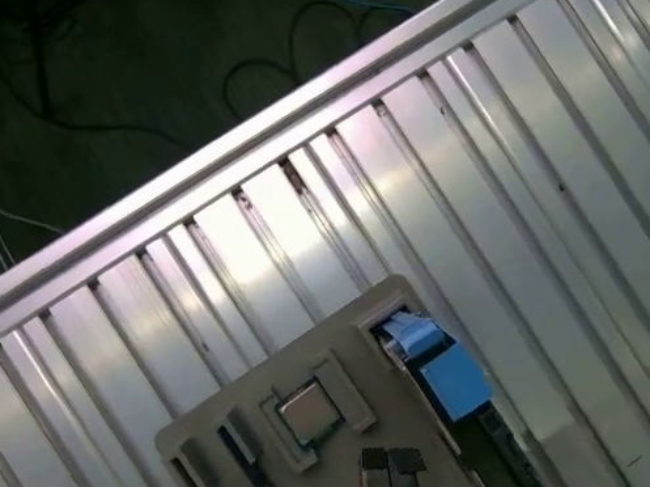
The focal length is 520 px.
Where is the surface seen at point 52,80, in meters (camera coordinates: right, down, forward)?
(-0.622, -0.372, 1.238)

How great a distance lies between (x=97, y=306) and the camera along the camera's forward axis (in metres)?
0.37

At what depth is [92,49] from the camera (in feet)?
4.07

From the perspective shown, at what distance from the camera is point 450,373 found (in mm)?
206

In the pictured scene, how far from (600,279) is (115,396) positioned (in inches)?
14.07

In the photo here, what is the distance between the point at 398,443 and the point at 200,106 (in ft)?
3.42

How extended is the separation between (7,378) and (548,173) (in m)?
0.41

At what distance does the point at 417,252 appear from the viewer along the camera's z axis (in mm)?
371

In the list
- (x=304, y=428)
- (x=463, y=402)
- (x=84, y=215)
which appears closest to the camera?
(x=463, y=402)

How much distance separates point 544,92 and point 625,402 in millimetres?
235

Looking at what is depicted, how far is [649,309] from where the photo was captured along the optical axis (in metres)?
0.36

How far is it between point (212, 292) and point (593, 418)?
0.945 ft

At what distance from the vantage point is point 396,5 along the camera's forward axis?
1.25 m

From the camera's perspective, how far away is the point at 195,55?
48.73 inches

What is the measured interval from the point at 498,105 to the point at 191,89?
98.8cm

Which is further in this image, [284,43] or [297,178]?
[284,43]

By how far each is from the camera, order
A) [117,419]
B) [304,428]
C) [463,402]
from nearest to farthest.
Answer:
1. [463,402]
2. [304,428]
3. [117,419]

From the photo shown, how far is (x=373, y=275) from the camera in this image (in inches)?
14.53

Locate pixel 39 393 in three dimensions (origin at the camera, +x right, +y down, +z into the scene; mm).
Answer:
(-200, 105, 367)

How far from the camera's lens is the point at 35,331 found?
0.37 meters

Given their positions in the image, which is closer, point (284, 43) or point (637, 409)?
point (637, 409)

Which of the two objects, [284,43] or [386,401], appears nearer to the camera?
[386,401]

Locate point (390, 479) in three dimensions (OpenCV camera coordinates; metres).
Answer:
(0.017, 0.063, 0.134)
